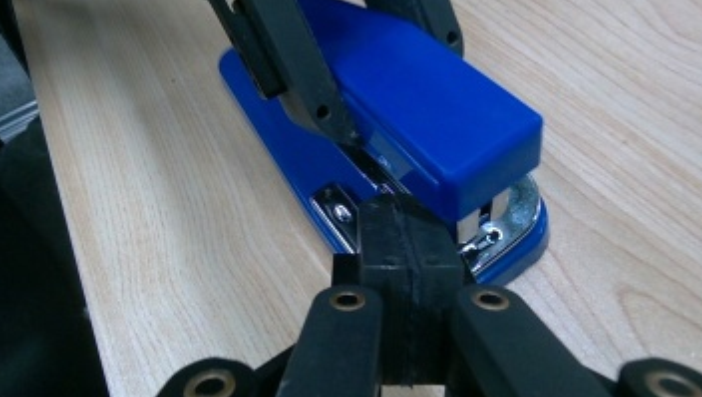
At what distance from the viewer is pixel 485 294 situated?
0.067 m

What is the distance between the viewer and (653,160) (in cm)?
13.3

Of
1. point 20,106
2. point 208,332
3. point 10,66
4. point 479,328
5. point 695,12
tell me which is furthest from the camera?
point 10,66

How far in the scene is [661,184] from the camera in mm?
128

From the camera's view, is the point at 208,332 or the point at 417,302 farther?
the point at 208,332

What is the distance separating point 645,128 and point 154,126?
0.180 meters

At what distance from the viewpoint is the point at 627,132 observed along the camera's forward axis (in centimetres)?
13.9

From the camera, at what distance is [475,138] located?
0.079 metres

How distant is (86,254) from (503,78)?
16.1 cm

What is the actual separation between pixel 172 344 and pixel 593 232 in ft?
0.418

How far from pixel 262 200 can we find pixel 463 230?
8.4 centimetres

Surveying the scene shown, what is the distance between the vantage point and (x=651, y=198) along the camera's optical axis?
12.6 cm

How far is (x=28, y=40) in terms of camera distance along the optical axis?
0.225 meters

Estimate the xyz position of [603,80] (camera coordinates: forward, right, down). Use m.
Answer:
(0.152, 0.089, -0.042)

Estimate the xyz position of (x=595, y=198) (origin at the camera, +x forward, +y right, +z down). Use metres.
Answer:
(0.129, 0.074, 0.000)

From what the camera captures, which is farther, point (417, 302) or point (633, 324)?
point (633, 324)

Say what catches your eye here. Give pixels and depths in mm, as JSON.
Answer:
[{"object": "stapler", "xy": [411, 104], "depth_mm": 86}]

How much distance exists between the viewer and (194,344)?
0.126 meters
